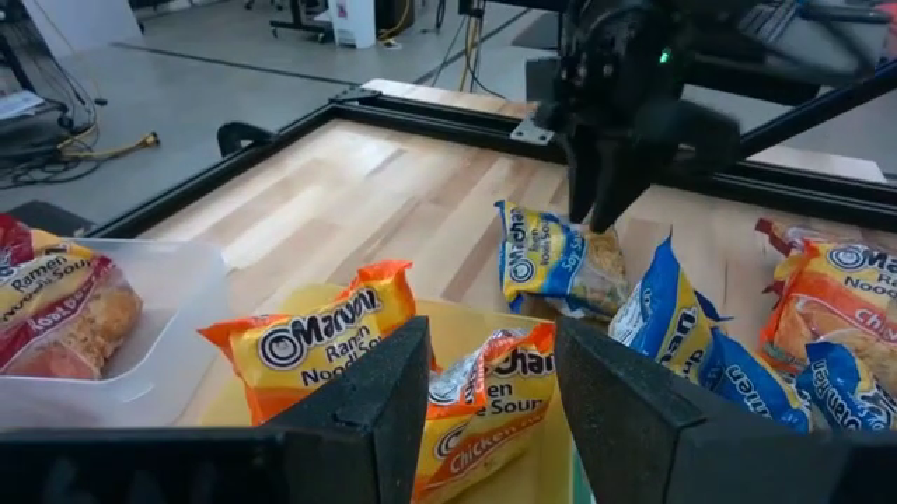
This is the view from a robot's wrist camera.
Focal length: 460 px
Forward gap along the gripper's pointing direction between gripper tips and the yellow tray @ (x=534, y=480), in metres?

Roughly 0.109m

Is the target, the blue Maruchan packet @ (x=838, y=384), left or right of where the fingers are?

Right

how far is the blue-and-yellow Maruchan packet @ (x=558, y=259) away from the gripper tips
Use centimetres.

Roughly 27.3cm

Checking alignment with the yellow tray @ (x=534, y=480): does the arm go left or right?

Right

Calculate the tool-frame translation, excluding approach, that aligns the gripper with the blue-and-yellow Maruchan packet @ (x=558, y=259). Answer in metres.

Right 0.075m, then down 0.074m

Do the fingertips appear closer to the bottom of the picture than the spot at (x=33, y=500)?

No

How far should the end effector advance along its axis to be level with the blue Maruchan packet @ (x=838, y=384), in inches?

Roughly 3.2in

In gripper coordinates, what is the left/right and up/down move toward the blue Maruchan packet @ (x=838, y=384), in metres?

Right 0.170m, then down 0.072m

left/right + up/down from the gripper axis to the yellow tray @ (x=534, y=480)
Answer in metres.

Right 0.038m, then down 0.159m

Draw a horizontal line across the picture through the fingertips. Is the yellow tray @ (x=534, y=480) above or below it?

Below

